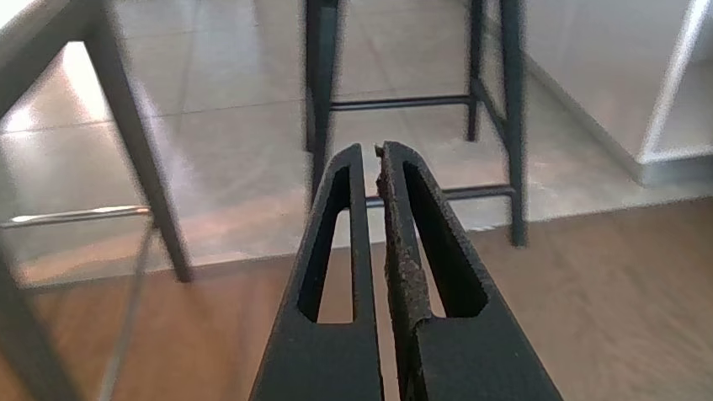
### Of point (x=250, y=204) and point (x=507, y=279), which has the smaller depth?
point (x=507, y=279)

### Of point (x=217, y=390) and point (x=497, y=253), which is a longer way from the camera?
point (x=497, y=253)

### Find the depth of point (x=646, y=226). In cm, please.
109.9 cm

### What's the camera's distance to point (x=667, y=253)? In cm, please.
104.3 cm

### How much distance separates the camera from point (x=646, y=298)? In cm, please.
96.1 cm

